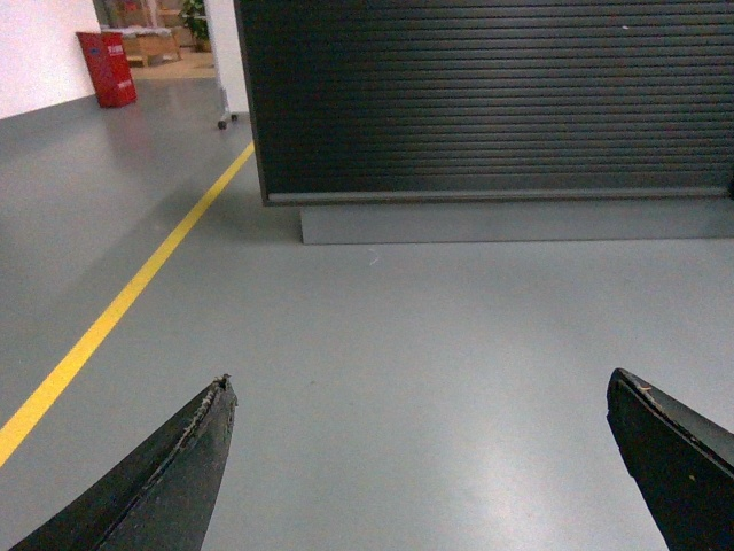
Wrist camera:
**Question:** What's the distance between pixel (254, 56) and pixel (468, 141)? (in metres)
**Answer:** Roughly 0.6 meters.

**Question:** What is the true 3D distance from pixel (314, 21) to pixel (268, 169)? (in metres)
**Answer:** Roughly 0.4 meters.

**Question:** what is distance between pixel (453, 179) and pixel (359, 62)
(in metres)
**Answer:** Roughly 0.4 meters.

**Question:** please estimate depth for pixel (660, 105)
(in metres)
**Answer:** Roughly 1.2 meters.

